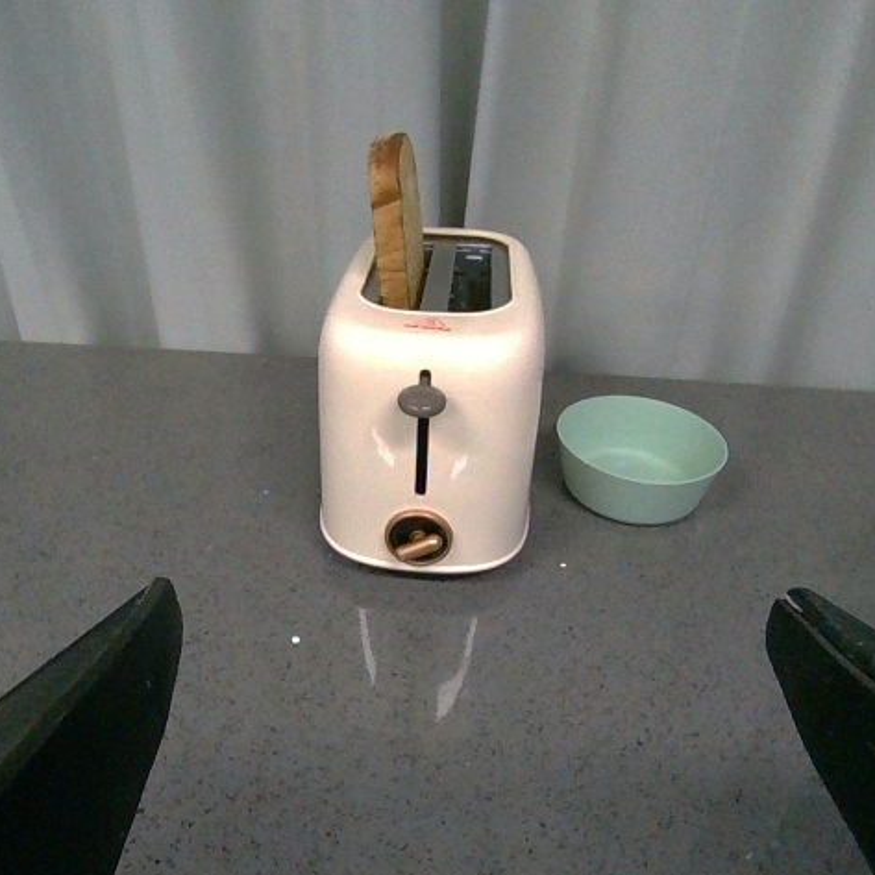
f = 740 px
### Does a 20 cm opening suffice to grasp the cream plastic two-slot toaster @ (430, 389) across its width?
Yes.

